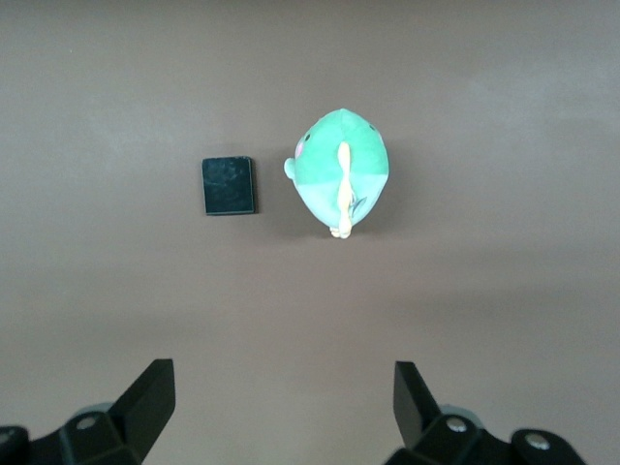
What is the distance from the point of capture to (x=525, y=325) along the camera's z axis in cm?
58.1

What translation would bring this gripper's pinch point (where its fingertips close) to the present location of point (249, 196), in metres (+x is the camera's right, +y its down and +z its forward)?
(-0.082, -0.116, 0.391)

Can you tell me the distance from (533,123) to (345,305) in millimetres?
383

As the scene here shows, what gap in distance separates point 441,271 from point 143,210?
1.522ft

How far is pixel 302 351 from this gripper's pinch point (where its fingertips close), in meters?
0.453

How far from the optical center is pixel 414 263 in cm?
57.1

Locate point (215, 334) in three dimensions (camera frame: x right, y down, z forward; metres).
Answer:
(-0.155, 0.161, 0.598)

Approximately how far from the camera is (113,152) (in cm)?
55.9

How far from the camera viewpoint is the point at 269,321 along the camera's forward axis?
0.592m

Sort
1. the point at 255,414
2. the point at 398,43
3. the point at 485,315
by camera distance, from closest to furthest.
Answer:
the point at 398,43, the point at 485,315, the point at 255,414

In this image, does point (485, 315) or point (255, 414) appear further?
point (255, 414)

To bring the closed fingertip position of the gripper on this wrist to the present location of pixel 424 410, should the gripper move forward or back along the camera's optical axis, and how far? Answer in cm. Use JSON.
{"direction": "back", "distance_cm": 4.9}

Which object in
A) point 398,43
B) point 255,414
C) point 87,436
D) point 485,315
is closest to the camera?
point 87,436

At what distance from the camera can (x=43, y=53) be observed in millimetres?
540

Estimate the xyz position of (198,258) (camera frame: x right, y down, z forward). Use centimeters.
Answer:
(-17.7, 3.8, 58.0)

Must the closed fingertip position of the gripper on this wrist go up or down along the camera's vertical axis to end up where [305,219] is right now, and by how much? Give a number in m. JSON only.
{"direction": "up", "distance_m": 0.082}

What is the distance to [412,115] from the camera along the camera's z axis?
538 mm

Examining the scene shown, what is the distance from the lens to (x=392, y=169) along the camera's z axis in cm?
55.0

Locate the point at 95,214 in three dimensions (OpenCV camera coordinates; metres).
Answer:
(-0.335, -0.030, 0.574)

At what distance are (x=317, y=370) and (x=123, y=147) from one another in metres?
0.456

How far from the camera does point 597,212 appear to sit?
21.69 inches

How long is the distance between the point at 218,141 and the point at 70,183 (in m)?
0.239

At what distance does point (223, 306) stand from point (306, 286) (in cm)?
13.6

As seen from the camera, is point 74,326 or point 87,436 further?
point 74,326

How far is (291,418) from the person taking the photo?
24.31 inches

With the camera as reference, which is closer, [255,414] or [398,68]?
[398,68]

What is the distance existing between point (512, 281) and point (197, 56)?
57.6 centimetres
